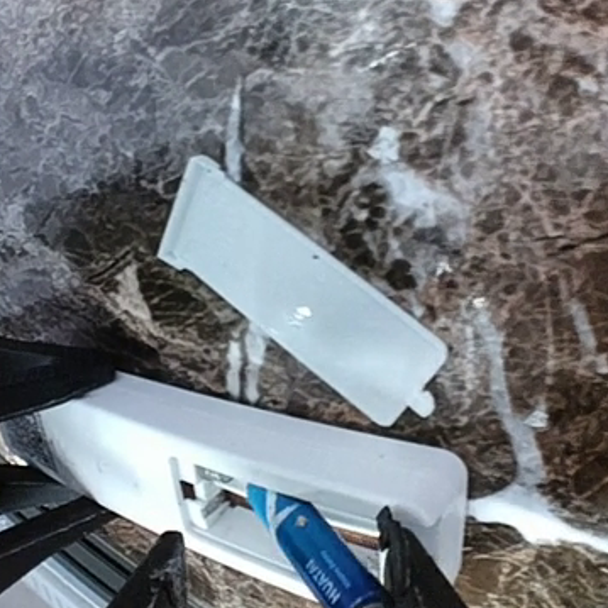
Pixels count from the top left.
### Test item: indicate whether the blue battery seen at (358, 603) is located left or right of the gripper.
Right

